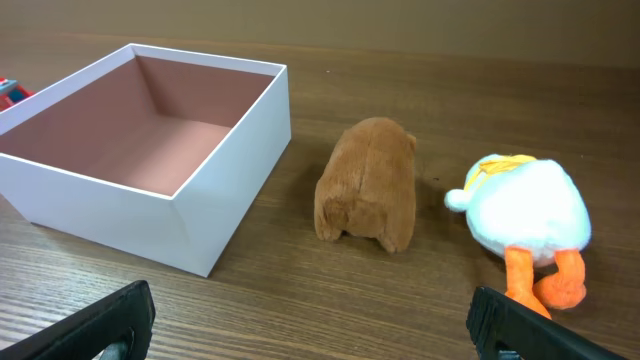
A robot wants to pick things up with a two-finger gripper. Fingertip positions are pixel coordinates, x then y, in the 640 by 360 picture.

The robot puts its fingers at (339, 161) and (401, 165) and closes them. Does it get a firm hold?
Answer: No

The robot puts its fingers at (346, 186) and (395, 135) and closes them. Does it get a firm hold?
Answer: No

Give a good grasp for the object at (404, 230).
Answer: [[321, 157], [424, 170]]

